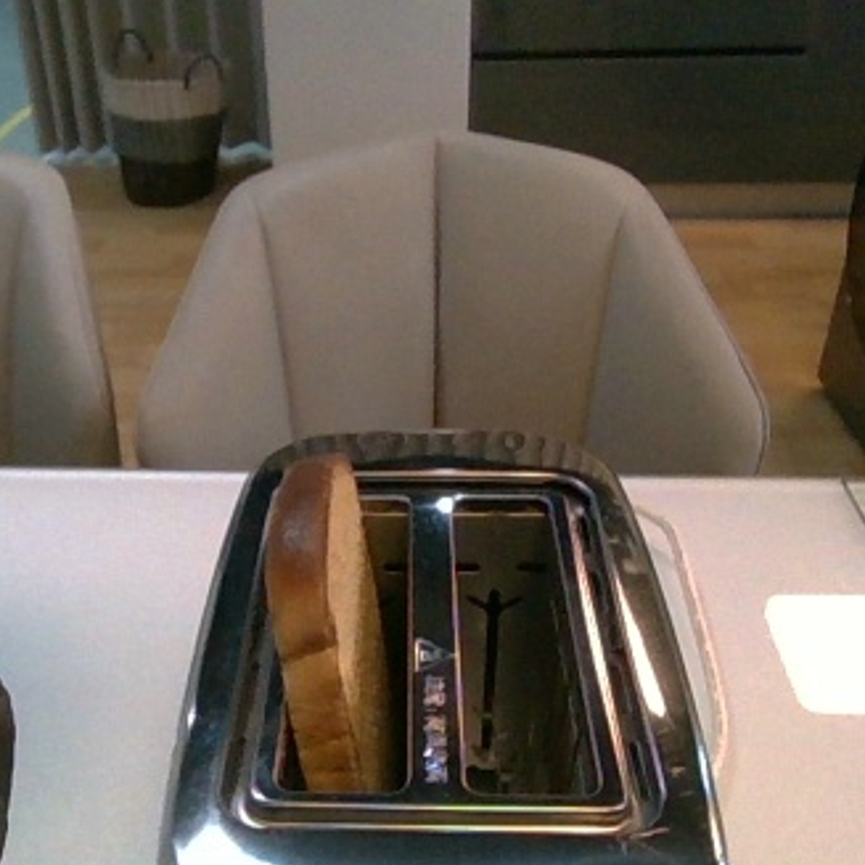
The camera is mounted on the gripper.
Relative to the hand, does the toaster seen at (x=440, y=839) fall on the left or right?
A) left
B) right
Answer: B)
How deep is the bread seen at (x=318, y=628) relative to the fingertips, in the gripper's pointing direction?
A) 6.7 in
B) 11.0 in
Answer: A)
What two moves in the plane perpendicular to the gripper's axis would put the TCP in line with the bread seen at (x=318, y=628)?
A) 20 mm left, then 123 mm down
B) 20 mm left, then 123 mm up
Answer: A)
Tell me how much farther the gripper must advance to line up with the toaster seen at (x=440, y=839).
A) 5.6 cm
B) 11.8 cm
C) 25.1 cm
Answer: B)
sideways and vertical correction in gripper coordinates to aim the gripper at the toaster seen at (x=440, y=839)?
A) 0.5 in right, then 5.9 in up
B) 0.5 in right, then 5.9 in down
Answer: B)
